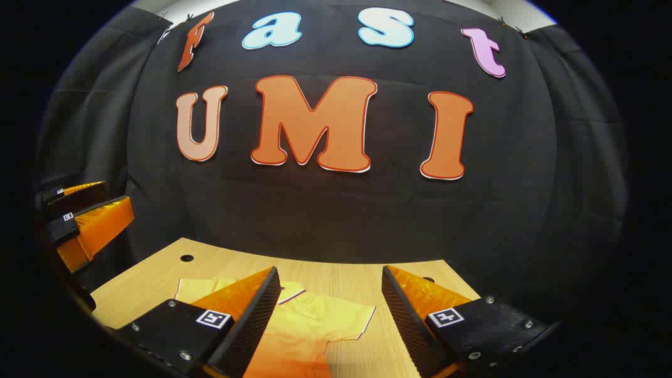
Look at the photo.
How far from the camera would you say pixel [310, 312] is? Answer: 38.3 cm
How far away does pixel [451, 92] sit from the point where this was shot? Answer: 48.9 cm
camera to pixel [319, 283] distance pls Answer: 52.8 cm
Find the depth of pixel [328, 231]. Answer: 63.0 cm
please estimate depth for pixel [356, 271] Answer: 60.7 cm
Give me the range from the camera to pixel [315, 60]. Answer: 47.5 cm
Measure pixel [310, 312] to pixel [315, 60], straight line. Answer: 75.8 cm
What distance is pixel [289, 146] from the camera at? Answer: 54.7 cm
